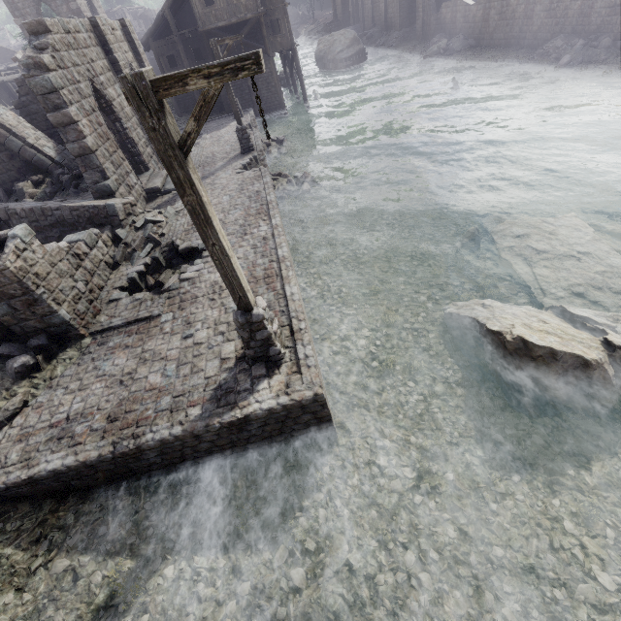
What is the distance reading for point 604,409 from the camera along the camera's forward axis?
6.14 metres

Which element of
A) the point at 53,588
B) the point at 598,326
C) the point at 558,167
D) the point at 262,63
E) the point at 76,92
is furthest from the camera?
the point at 558,167

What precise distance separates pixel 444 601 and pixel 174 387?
586 cm

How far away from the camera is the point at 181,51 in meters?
25.8

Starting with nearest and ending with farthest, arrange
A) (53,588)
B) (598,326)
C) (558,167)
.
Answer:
(53,588), (598,326), (558,167)

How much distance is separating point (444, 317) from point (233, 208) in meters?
8.80

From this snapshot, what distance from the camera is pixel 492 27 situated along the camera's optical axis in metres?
27.8

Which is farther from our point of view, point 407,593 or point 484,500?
point 484,500

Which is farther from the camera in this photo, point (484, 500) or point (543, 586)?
point (484, 500)

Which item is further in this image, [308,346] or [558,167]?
[558,167]

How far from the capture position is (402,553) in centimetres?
517

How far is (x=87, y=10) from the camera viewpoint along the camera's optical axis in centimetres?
2923

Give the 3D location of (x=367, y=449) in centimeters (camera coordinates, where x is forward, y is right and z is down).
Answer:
(640, 117, 287)

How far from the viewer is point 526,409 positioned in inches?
255

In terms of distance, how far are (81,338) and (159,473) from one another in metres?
4.29

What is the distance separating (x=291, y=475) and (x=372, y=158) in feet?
58.1

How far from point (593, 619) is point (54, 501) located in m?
9.13

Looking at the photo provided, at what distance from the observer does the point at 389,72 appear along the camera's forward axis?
3325cm

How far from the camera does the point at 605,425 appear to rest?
20.1 ft

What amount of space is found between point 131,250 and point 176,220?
7.19 ft

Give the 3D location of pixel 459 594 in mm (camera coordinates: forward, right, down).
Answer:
(4734, 2271, 4328)

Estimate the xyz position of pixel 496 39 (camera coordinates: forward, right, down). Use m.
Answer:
(27.81, 16.64, -24.29)

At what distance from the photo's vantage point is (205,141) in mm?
21094
